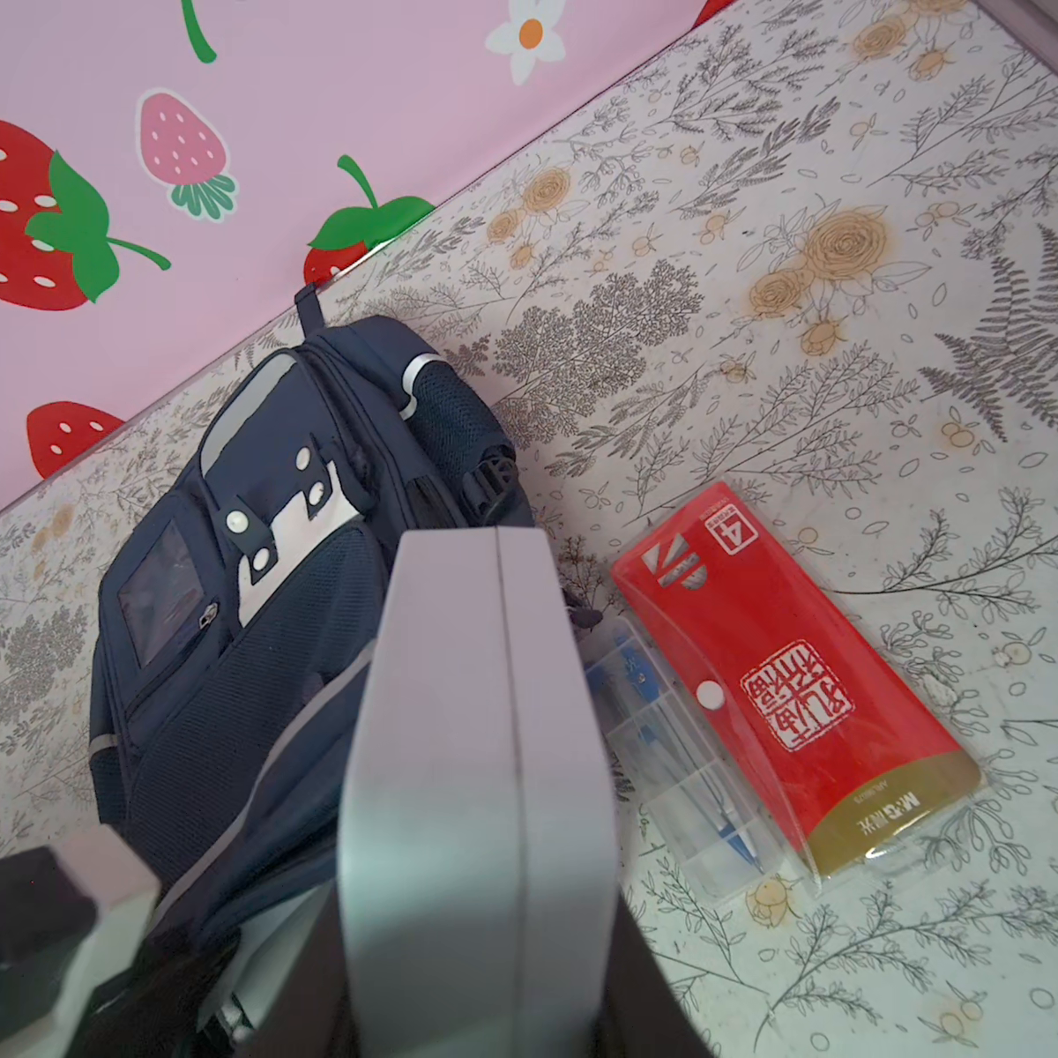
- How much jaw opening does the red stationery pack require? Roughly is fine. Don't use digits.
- seventy-eight millimetres
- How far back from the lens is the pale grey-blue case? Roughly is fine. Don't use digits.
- sixty-eight millimetres
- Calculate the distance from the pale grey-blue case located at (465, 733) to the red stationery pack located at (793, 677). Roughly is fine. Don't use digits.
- two hundred sixty-three millimetres
